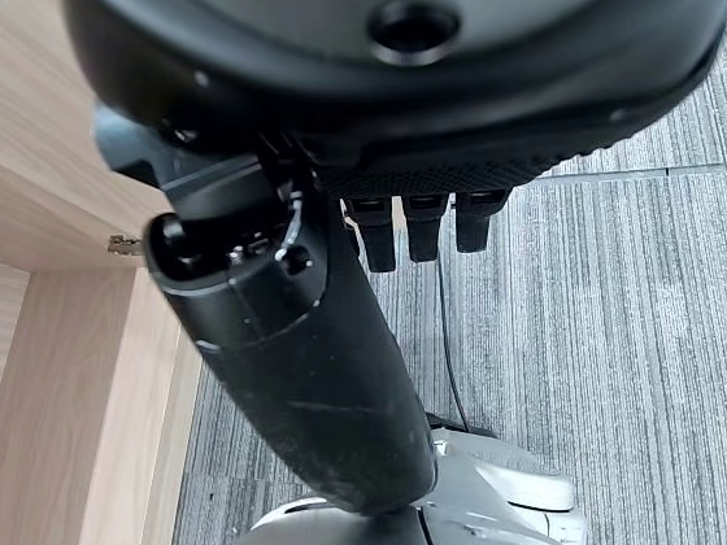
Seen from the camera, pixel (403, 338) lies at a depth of 584 millimeters.
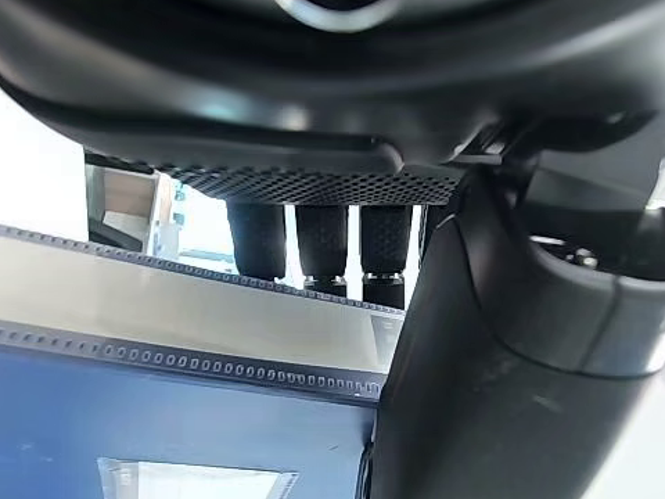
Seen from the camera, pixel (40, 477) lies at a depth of 123 millimeters.
